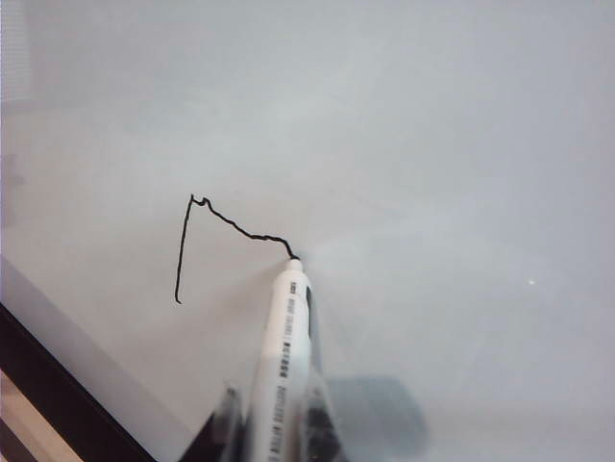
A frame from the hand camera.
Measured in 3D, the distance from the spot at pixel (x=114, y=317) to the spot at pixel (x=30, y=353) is 8.0 inches.
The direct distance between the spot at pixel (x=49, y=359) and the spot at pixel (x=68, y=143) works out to 8.7 inches.
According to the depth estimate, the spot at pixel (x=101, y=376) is 14.1 inches from the camera.
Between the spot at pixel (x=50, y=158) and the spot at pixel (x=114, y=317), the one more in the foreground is the spot at pixel (x=114, y=317).
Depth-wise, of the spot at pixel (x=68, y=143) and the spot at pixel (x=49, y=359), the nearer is the spot at pixel (x=68, y=143).
